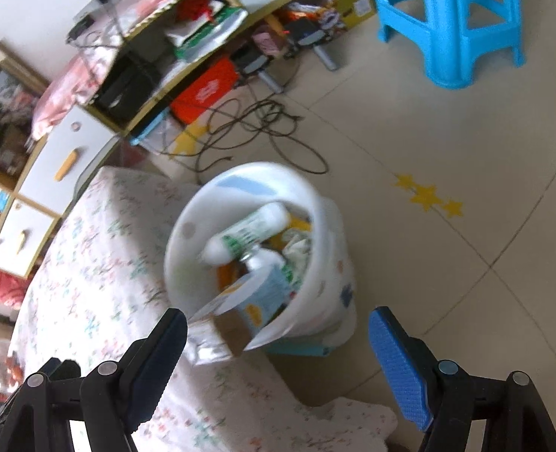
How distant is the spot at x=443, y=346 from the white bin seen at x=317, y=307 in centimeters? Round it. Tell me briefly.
~28 cm
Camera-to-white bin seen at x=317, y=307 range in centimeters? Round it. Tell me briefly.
Depth: 24 cm.
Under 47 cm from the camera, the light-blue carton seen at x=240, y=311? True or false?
true
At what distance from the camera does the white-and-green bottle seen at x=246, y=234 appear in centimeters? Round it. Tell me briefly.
It's roughly 30 cm from the lens.
